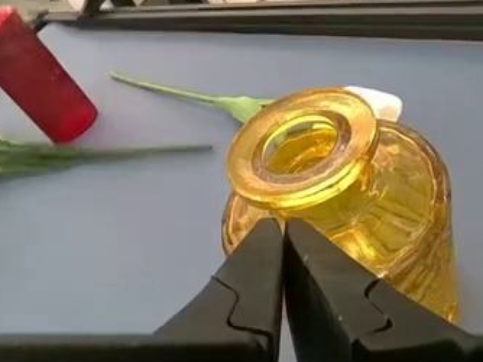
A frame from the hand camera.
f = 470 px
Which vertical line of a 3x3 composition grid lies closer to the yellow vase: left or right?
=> right
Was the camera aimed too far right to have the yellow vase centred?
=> no
